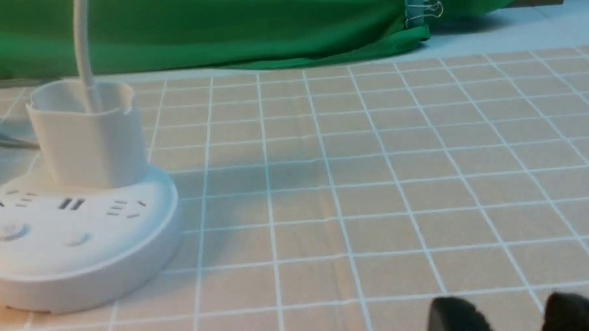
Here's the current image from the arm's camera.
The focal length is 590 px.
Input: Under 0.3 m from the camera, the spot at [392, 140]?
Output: No.
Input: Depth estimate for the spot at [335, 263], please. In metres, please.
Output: About 0.369 m from the camera.
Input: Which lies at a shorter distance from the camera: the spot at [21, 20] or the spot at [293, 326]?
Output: It's the spot at [293, 326].
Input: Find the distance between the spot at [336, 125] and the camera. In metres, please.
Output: It's roughly 0.521 m from the lens.
